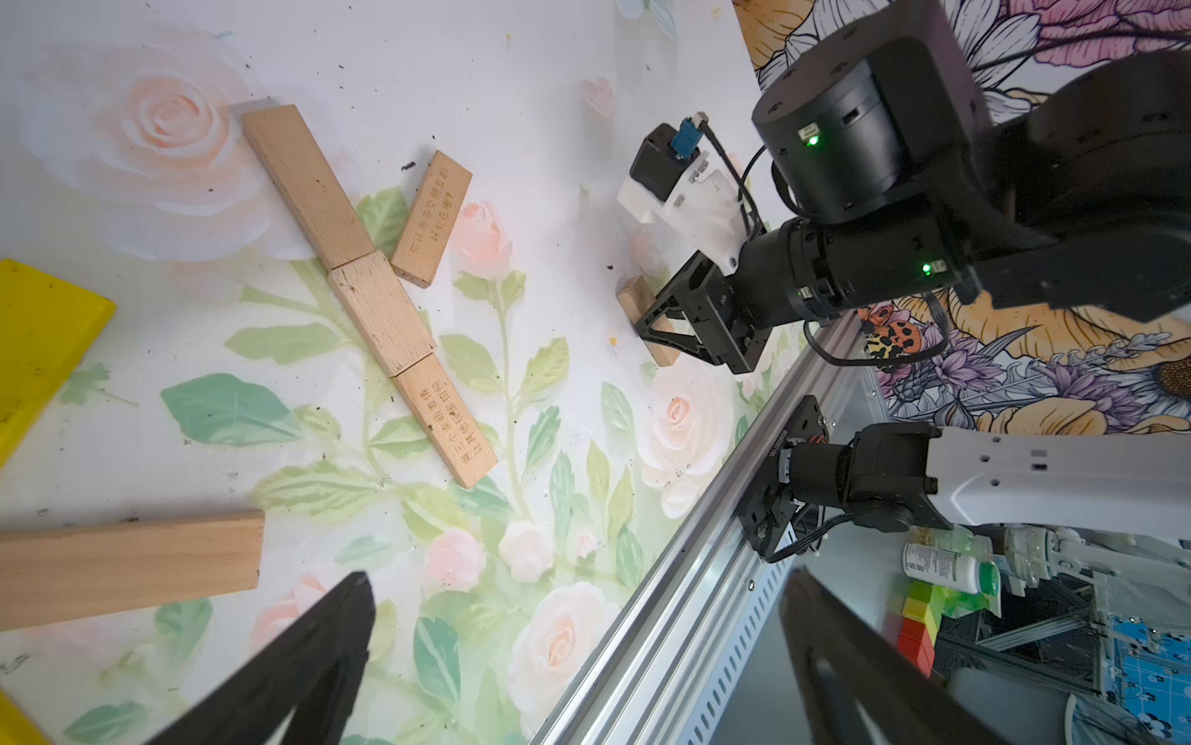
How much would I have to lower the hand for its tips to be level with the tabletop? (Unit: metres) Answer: 0.177 meters
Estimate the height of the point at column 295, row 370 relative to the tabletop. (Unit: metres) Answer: 0.000 meters
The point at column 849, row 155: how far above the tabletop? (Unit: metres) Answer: 0.190 meters
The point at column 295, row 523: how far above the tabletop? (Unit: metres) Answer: 0.000 meters
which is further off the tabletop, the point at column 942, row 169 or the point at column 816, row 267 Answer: the point at column 942, row 169
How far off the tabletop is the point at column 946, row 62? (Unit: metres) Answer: 0.224 meters
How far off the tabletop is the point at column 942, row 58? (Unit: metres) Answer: 0.223 meters
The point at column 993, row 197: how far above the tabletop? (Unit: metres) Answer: 0.227 meters
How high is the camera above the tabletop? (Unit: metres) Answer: 0.257 meters
